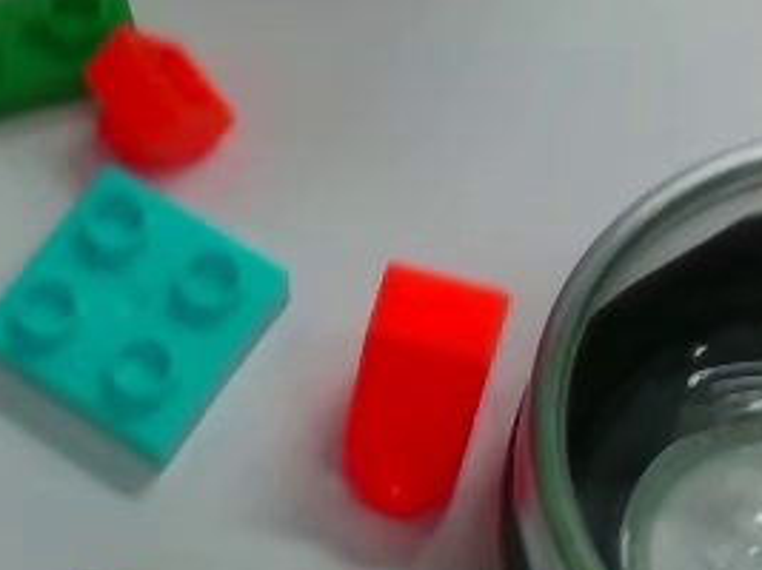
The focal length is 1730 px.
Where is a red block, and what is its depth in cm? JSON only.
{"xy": [420, 380], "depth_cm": 21.4}
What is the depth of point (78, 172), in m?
0.255
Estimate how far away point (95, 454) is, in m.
0.240
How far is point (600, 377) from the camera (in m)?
0.218
